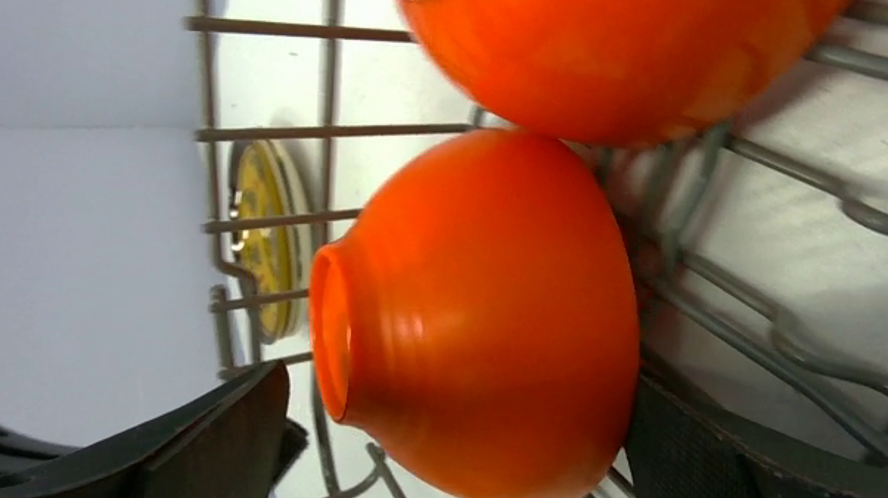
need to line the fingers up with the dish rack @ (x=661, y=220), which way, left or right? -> Confirmed: right.
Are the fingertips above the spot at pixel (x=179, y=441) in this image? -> Yes.
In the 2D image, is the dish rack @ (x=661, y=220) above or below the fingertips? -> In the 2D image, the dish rack @ (x=661, y=220) is above the fingertips.
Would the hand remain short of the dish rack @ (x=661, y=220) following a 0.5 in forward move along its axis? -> Yes.
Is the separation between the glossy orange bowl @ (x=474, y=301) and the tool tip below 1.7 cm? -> No.
